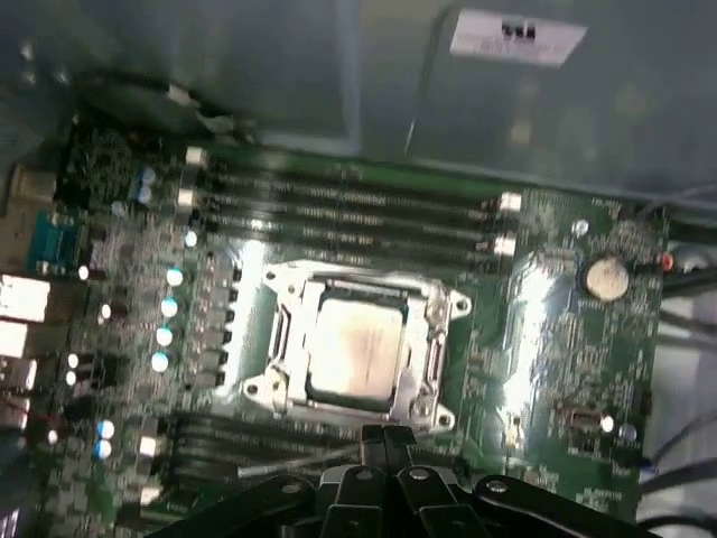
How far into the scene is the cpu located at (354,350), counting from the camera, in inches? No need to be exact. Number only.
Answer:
8
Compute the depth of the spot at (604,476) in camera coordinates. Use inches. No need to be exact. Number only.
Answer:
8
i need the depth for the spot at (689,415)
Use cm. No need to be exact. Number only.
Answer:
23
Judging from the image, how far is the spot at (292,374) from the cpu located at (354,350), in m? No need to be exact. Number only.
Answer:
0.03
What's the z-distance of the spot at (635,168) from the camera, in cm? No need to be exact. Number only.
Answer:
18
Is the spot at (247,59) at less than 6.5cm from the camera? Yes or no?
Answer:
no
